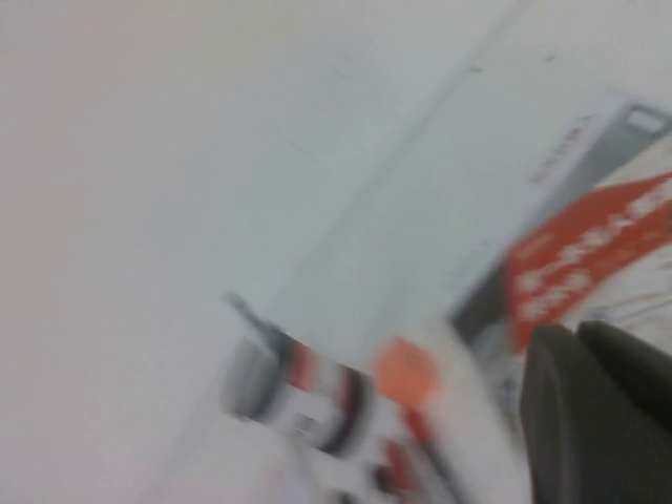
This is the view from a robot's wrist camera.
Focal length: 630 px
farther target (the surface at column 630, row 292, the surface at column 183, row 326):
The surface at column 183, row 326
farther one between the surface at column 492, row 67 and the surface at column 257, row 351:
The surface at column 492, row 67
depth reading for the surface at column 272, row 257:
86.5 centimeters
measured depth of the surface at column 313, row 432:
55.2 centimeters
